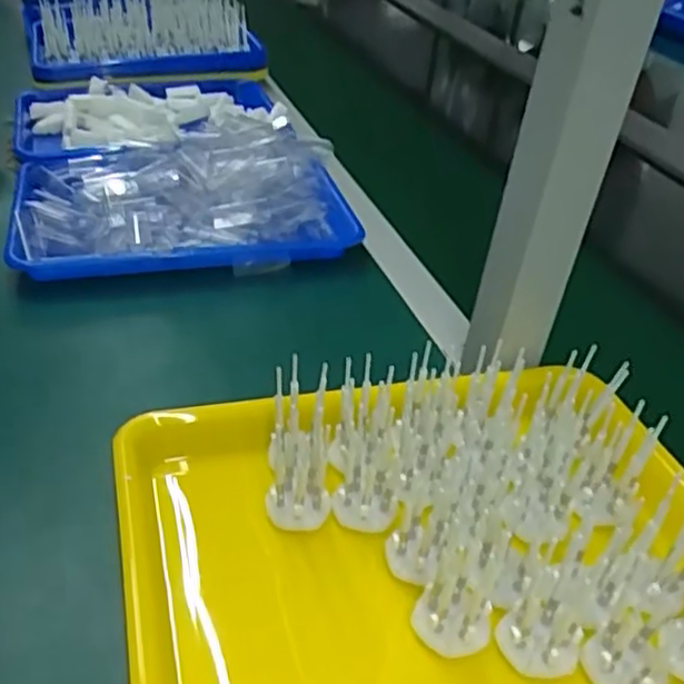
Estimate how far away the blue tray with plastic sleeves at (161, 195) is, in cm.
73.0
